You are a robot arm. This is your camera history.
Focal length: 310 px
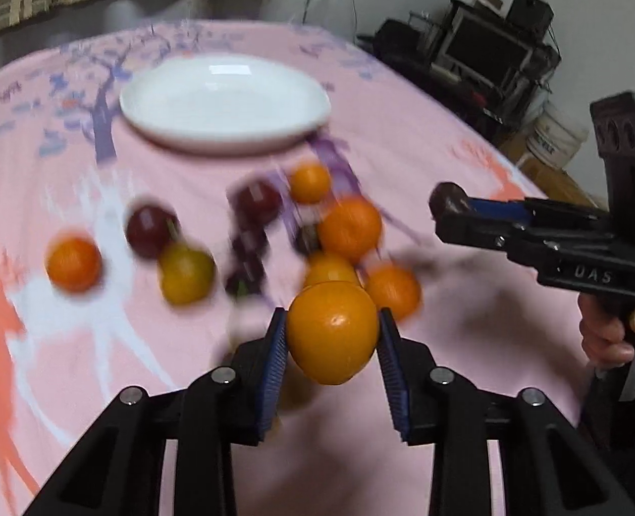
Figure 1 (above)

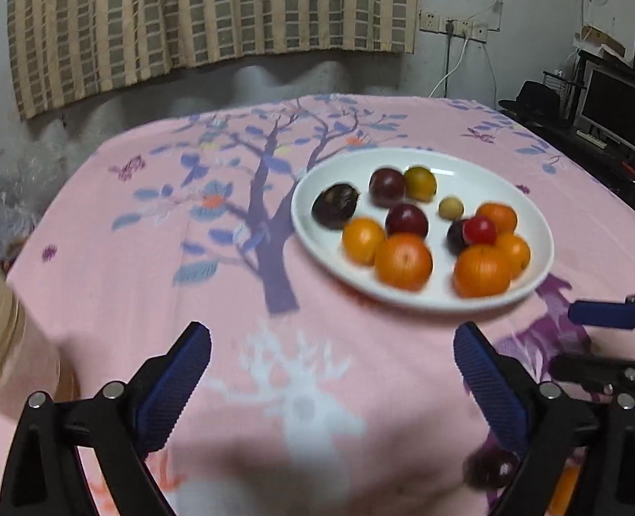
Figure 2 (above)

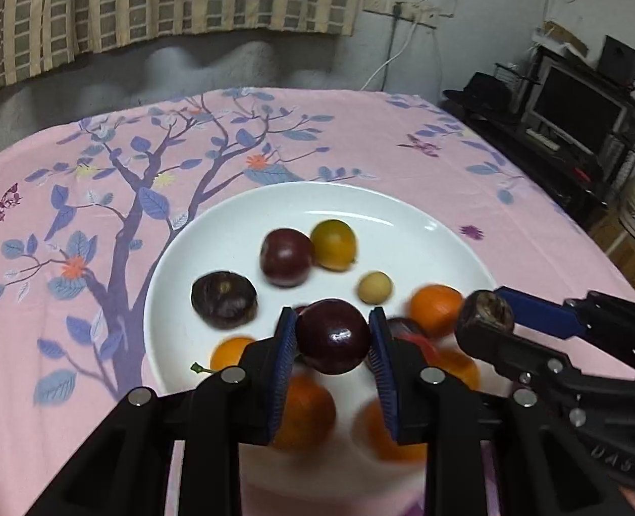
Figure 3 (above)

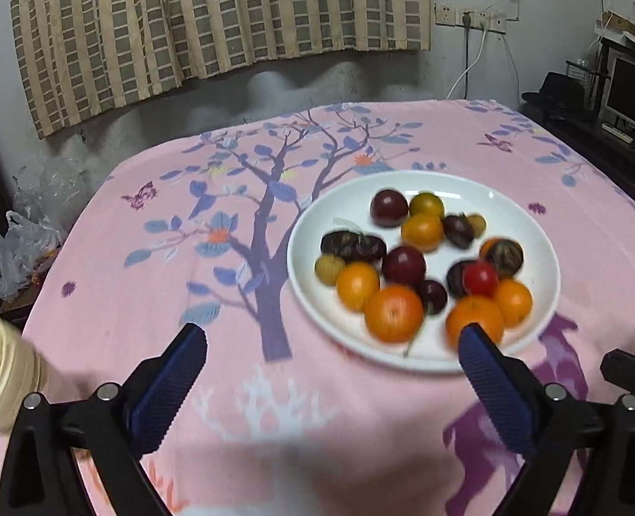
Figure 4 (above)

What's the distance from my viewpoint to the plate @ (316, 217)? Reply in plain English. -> That's 31.8 centimetres.
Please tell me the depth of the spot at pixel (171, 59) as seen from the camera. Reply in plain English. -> 64.1 centimetres or so.
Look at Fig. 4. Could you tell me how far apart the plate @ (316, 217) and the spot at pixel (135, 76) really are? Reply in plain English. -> Roughly 80.0 centimetres.
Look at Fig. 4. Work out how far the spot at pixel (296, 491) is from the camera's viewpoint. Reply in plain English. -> The spot at pixel (296, 491) sits about 16.1 centimetres away.
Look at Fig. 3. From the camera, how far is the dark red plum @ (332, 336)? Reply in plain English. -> Maybe 10.9 centimetres.
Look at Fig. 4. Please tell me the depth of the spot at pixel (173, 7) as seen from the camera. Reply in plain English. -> I'd say 57.5 centimetres.
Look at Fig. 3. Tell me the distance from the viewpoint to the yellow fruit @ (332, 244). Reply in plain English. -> About 23.4 centimetres from the camera.
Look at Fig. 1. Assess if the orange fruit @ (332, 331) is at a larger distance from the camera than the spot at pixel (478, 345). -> no
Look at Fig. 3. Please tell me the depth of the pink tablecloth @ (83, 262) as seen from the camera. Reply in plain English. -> Somewhere near 21.9 centimetres.
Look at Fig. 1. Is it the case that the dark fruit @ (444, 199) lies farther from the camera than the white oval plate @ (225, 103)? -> no
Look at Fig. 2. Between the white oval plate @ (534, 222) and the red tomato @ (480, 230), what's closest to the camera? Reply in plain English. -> I'd say the red tomato.
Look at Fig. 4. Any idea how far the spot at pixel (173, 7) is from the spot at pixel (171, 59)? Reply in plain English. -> About 16.8 centimetres.
